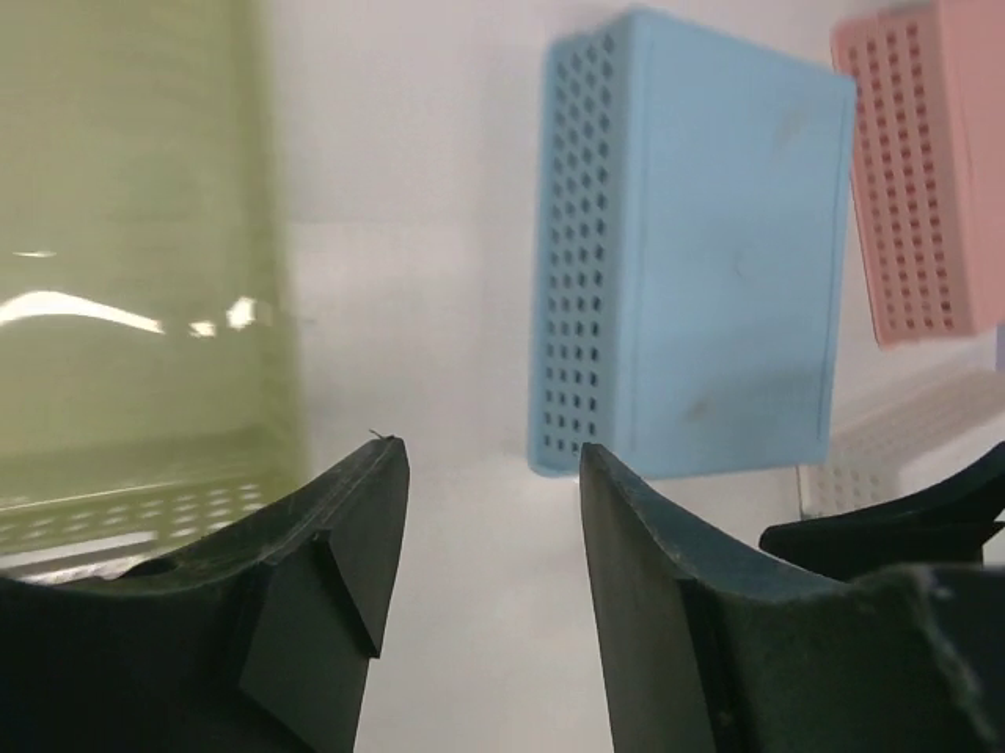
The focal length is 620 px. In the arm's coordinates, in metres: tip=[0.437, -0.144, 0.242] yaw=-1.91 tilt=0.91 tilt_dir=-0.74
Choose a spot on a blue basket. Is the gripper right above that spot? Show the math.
Blue basket: at (696, 157)
Spot straight below the gripper: (322, 380)
Error right in the image: about 0.194 m
Error up in the image: about 0.129 m
Image right, in the arm's axes = (cos(yaw), sin(yaw)) = (cos(-1.91), sin(-1.91)) = (-0.333, -0.943)
Image up, in the arm's axes = (-sin(yaw), cos(yaw)) = (0.943, -0.333)
Move = error right * image right + error up * image up = 0.194 * (-0.333, -0.943) + 0.129 * (0.943, -0.333) = (0.057, -0.226) m
Goal = tip + move = (0.437, -0.144) + (0.057, -0.226) = (0.494, -0.370) m
Length of the move = sqrt(0.057^2 + (-0.226)^2) = 0.233 m
Lined up (within 0.02 m)? 0.233 >= 0.02, so no
